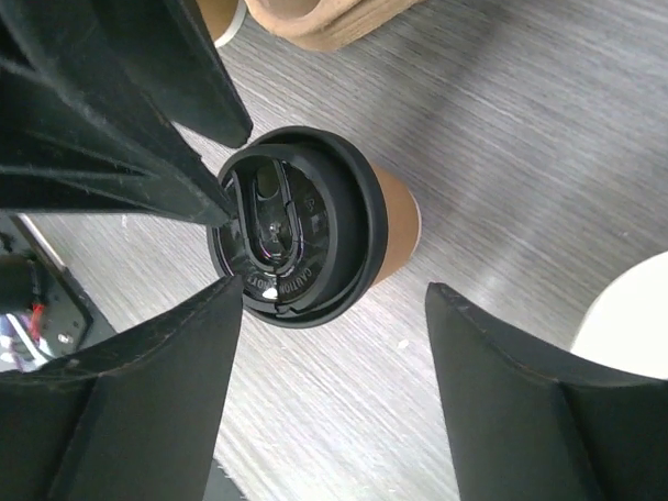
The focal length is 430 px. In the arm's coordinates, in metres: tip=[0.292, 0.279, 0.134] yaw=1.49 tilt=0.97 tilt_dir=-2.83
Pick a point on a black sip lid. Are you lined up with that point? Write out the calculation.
Black sip lid: at (298, 240)
Where the gripper would land, going straight down: (363, 285)
Offset right in the picture: about -0.021 m
Offset up in the picture: about 0.017 m
Picture right, in the arm's axes = (cos(yaw), sin(yaw)) = (cos(1.49), sin(1.49)) = (0.081, 0.997)
Picture up, in the arm's axes = (-sin(yaw), cos(yaw)) = (-0.997, 0.081)
Move = offset right * picture right + offset up * picture up = -0.021 * (0.081, 0.997) + 0.017 * (-0.997, 0.081) = (-0.019, -0.020) m
Target = tip + move = (0.292, 0.279) + (-0.019, -0.020) = (0.273, 0.259) m
Distance to move = sqrt((-0.019)^2 + (-0.020)^2) = 0.028 m
Lined up (within 0.02 m)? 0.028 >= 0.02, so no
